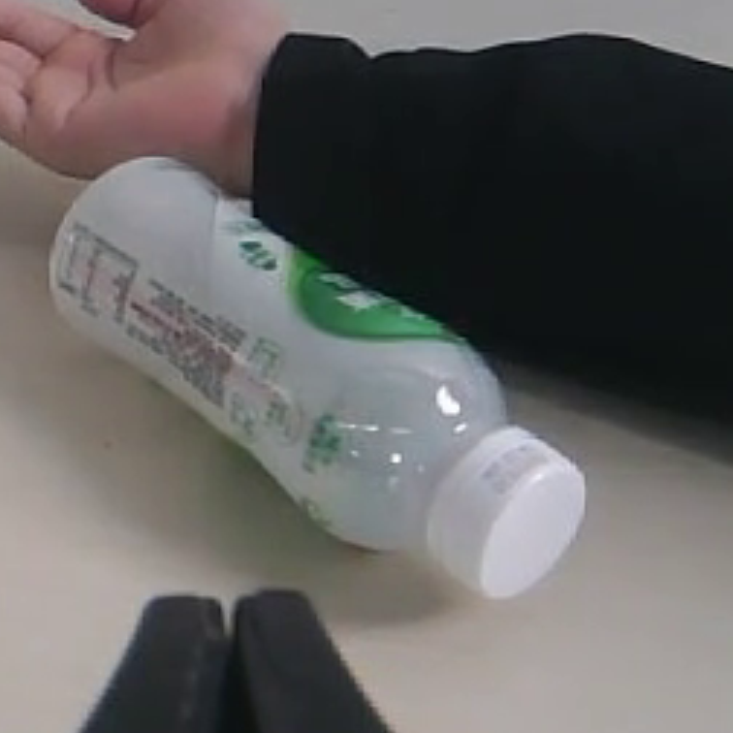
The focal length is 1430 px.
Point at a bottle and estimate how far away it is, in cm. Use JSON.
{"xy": [367, 408], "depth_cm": 35.6}
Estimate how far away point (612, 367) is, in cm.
42.7
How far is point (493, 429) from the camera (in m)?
0.358
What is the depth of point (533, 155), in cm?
40.3
